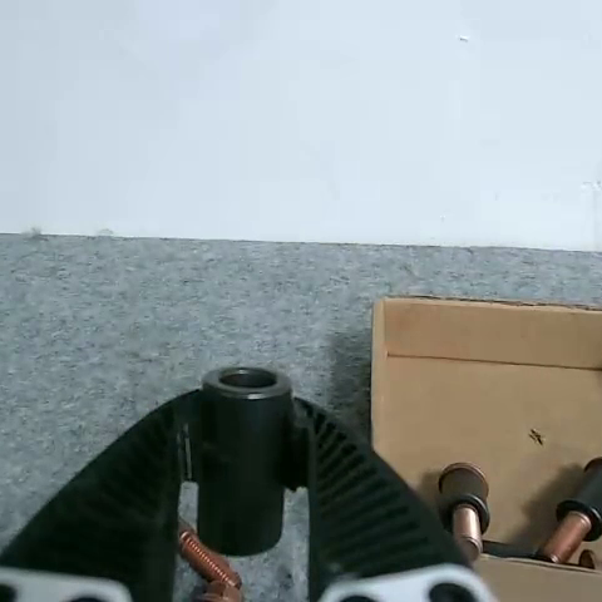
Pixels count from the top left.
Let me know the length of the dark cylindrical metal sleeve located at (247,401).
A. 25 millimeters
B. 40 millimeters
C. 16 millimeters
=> B.
